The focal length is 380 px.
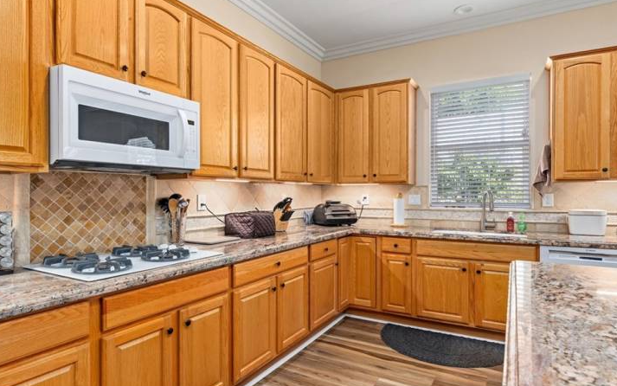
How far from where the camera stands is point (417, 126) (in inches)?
162

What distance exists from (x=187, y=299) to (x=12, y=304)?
29.7 inches

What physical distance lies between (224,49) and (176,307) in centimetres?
174

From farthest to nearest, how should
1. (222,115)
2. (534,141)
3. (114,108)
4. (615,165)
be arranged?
(534,141) > (615,165) > (222,115) > (114,108)

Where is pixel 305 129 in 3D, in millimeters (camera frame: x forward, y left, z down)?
(3634, 28, -605)

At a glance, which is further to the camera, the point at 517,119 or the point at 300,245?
the point at 517,119

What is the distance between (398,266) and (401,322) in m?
0.53

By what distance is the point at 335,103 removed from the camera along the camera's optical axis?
13.8 ft

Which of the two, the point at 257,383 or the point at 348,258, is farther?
the point at 348,258

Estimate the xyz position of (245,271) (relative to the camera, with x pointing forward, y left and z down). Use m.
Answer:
(2.23, 0.37, 0.46)

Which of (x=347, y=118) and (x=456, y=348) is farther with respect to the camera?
(x=347, y=118)

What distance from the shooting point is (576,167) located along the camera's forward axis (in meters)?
3.16

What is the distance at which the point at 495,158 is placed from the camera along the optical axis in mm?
3809

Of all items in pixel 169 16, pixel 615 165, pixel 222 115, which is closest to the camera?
pixel 169 16

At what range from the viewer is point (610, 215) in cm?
331

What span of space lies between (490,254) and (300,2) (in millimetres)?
2692

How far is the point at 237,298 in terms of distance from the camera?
7.11ft

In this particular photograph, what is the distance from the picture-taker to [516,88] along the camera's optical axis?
370cm

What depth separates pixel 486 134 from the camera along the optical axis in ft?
12.6

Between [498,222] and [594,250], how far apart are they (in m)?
0.97

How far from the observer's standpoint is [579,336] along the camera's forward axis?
0.88 m

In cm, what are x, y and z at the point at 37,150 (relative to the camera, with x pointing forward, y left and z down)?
(158, 115, -18)

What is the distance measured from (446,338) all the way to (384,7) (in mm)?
2956
